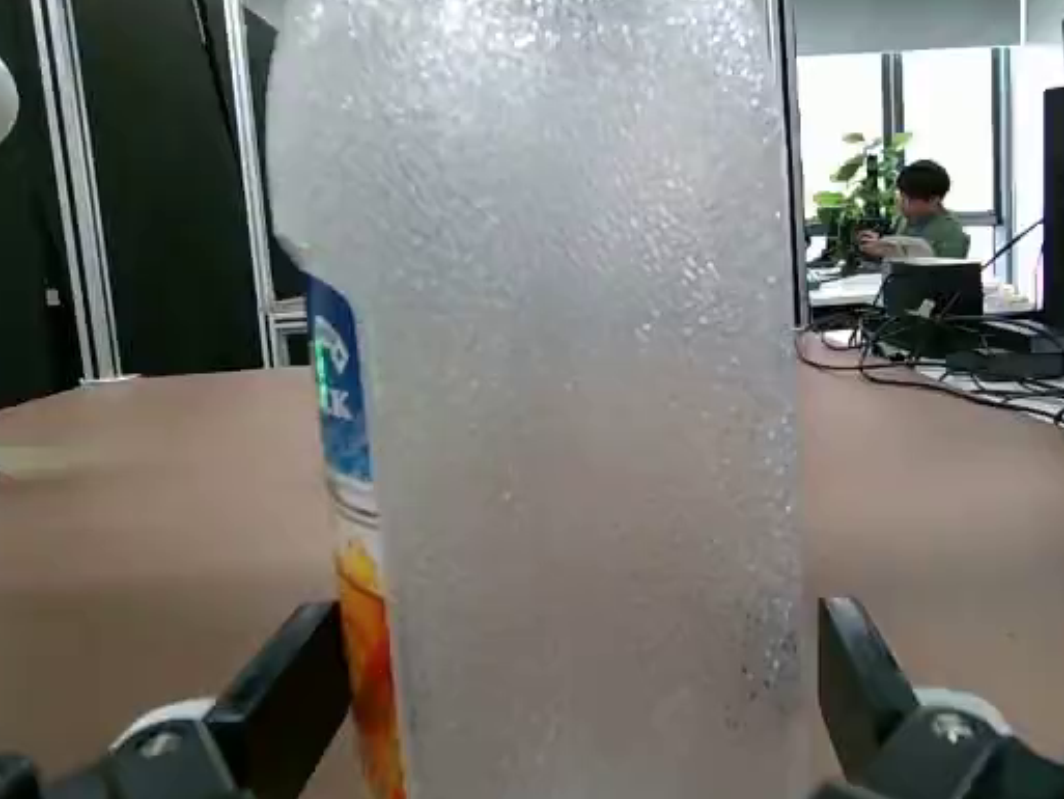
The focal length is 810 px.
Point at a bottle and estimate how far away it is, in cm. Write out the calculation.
Position in the image: (556, 306)
Endpoints: (313, 339), (789, 309)
Apparent size = sqrt((789 - 313)**2 + (339 - 309)**2) = 477 px
Real size ~ 7.0 cm
Distance = focal length * real size / apparent size = 810 * 7.0 / 477 = 11.9 cm
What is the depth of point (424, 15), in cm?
10.6
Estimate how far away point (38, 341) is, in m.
1.600
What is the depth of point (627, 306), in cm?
11.1
